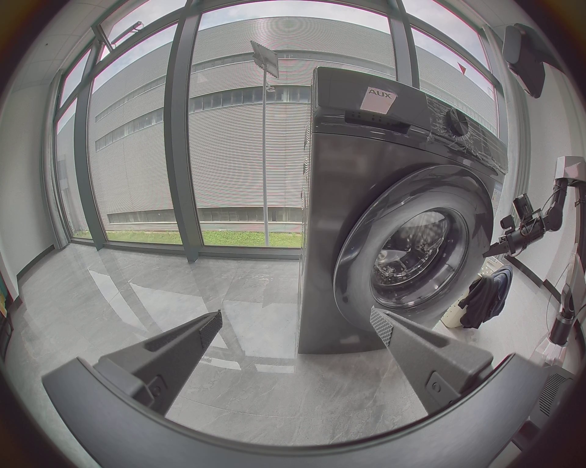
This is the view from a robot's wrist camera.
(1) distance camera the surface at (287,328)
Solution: 652 millimetres.
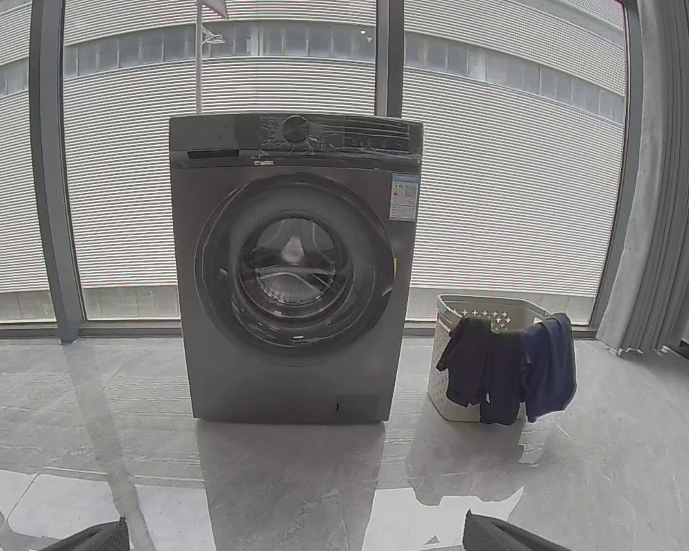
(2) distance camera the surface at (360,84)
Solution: 1515 millimetres.
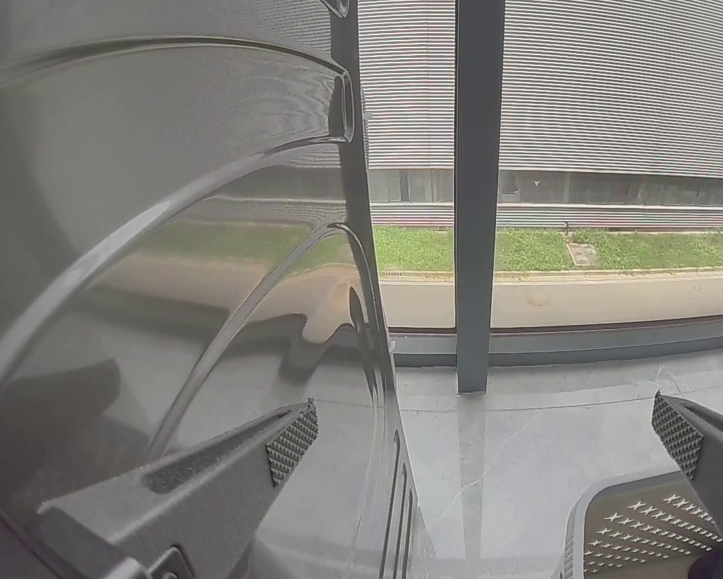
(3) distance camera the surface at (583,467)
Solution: 576 millimetres.
